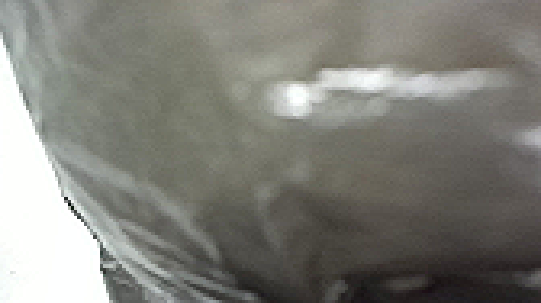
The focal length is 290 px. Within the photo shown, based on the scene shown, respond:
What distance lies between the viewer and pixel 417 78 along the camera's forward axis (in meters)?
0.09

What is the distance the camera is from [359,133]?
9.1cm

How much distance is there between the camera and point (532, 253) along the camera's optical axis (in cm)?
8.5

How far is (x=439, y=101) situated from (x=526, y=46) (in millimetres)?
24

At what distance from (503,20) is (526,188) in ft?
0.15

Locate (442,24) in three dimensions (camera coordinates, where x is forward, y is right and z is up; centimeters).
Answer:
(8.2, 4.9, 3.6)

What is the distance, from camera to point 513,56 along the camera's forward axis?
0.264 feet

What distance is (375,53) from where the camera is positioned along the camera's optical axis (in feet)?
0.30

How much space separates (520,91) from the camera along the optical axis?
8.1 centimetres

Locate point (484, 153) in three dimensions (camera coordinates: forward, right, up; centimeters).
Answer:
(8.6, 6.3, 0.0)

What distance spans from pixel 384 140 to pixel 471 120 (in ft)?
0.08

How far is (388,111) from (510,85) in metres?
0.03

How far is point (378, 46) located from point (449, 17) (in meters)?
0.02

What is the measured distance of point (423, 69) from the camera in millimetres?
88

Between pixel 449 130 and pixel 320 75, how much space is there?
42mm

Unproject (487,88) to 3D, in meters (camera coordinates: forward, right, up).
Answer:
(0.084, 0.062, 0.018)

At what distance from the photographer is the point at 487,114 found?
85mm

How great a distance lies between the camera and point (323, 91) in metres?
0.09
